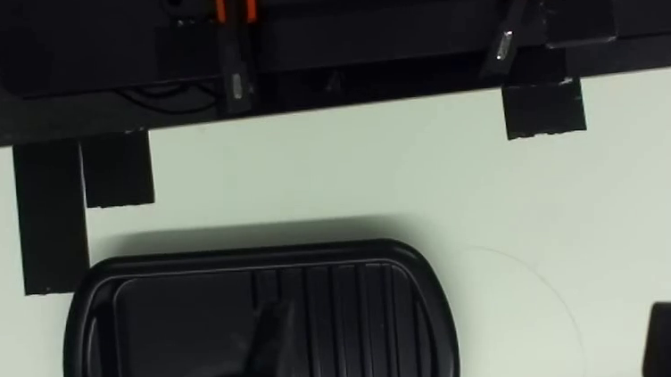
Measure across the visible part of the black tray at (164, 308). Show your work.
Actual size ≈ 25.7 cm
Edge pixels: (75, 295), (457, 364)
Size in pixels = √((457 − 75)² + (364 − 295)²) = 388 px
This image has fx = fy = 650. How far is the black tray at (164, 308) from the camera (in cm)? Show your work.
Depth = focal length × actual size ÷ size in pixels = 650 × 25.7 ÷ 388 = 43.1 cm
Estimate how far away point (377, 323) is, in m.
0.437
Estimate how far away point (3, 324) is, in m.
0.473
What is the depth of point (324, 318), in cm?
44.1
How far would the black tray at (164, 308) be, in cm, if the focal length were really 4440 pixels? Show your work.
Depth = focal length × actual size ÷ size in pixels = 4440 × 25.7 ÷ 388 = 294.1 cm
